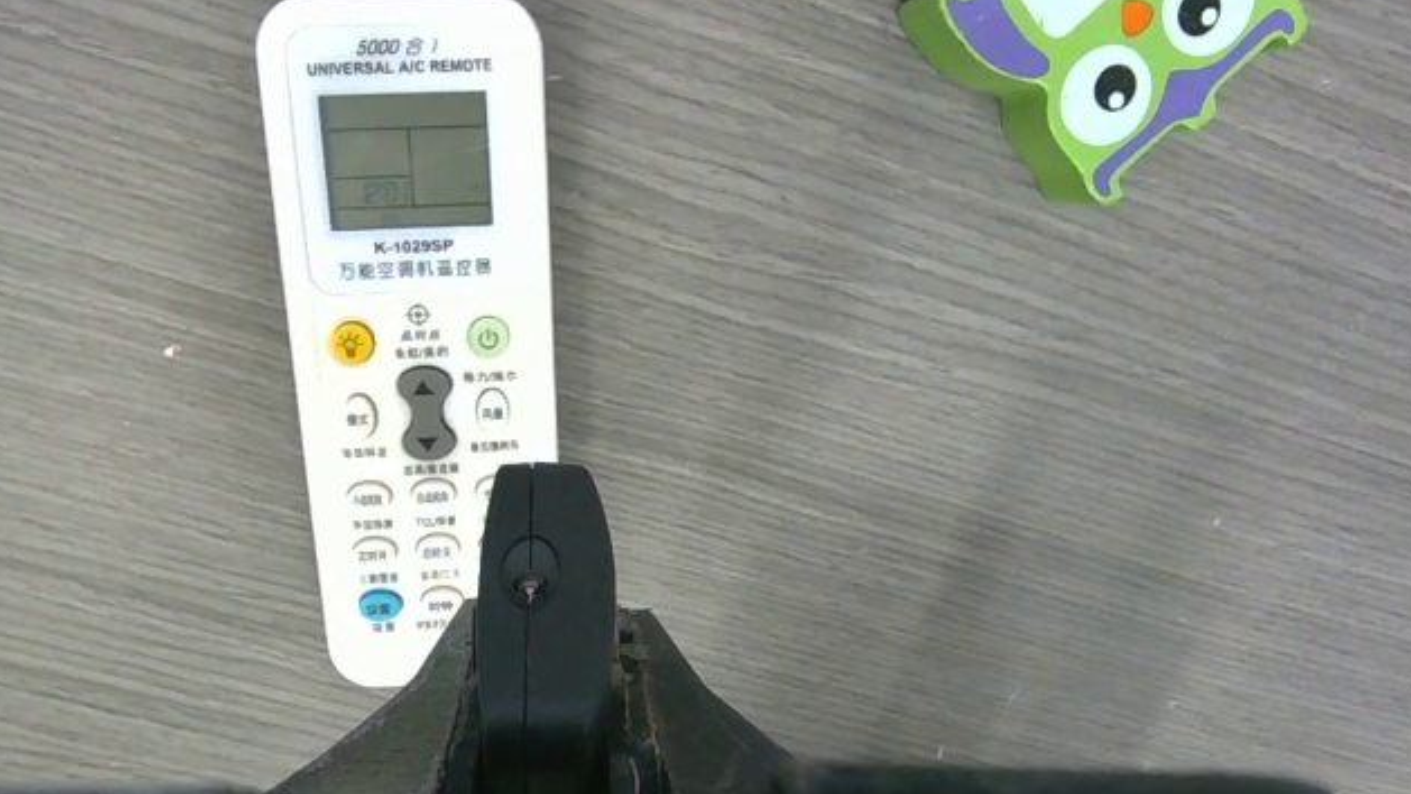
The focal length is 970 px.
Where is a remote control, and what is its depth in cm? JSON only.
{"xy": [400, 72], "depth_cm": 16.6}
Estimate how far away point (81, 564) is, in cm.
21.2
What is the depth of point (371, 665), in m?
0.201
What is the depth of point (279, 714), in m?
0.227
